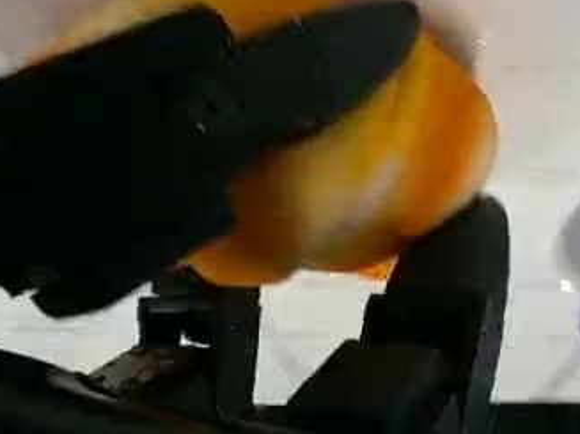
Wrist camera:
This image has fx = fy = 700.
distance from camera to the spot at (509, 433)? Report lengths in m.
Approx. 0.781m.
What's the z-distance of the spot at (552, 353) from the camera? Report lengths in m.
Approx. 0.379m.
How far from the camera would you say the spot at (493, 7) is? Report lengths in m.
Approx. 0.142m.
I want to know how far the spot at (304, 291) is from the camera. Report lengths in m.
Approx. 0.317m.
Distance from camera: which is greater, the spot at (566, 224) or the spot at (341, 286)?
The spot at (341, 286).
